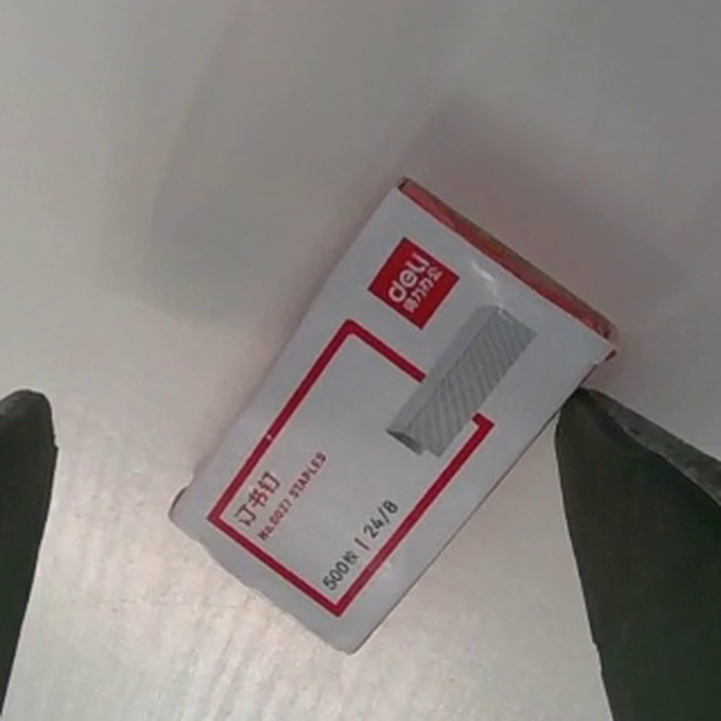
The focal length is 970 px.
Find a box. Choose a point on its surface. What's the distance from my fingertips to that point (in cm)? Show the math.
Where the fingertips would meet: at (303, 409), depth ≈ 14.9 cm
Box: at (444, 346), depth ≈ 14.5 cm
Forward = object depth − fingertip depth = 14.5 − 14.9 = -0.4 cm
Right of the fingertips ≈ 2.1 cm
Down from the fingertips ≈ -1.0 cm
Straight-line distance = √(forward² + right² + down²) = √((-0.4)² + 2.1² + (-1.0)²) = 2.4 cm
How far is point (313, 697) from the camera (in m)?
0.177
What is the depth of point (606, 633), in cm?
12.5
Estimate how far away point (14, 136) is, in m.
0.164
